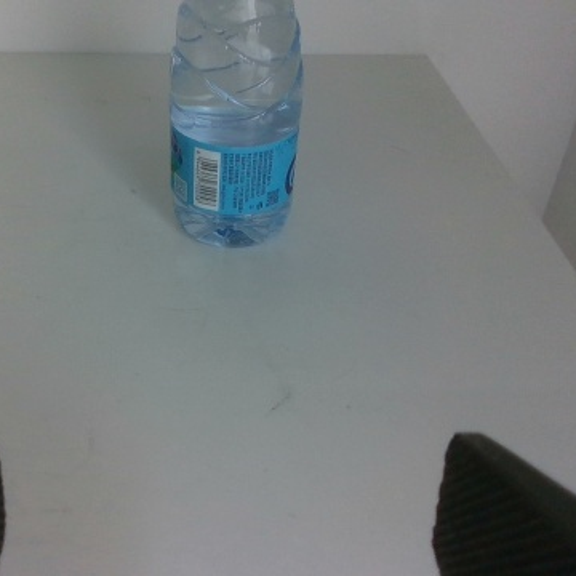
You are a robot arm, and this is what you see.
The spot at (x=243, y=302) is 0.000 metres above the table.
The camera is 0.212 metres above the table.
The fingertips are 0.114 metres off the table.
